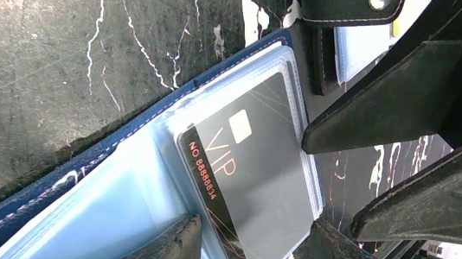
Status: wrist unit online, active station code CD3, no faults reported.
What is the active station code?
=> CD3
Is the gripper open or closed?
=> Open
How far does the arm still need to advance before the fingertips are even with the dark grey credit card seen at (253, 178)? I need it in meters.
=> 0.017 metres
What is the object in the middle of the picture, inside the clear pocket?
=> A dark grey VIP card
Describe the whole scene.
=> A dark card marked VIP sits in a clear pocket with dark blue edging, on a black surface with white veins like marble. Black gripper fingers reach in from the right, and more dark gripper parts show along the bottom edge. Part of another item with a metal snap is visible at the top right.
